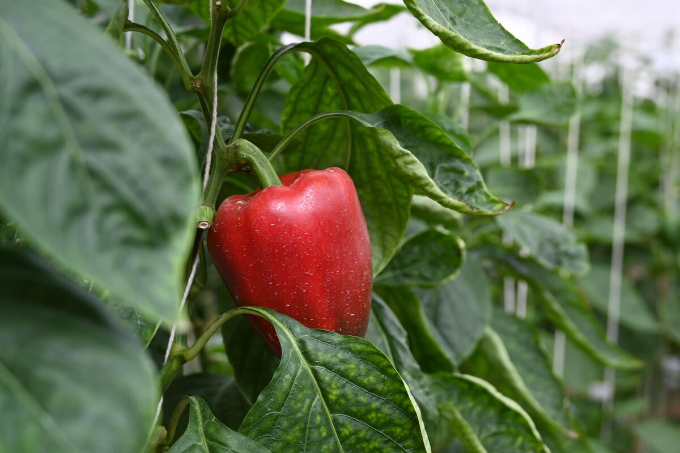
Input: check: width of the green leaf at (344, 138) < 20 centimetres? (Y/N)
Output: Y
Input: the pepper stem at (254, 161) how wide
Output: 1.2 centimetres
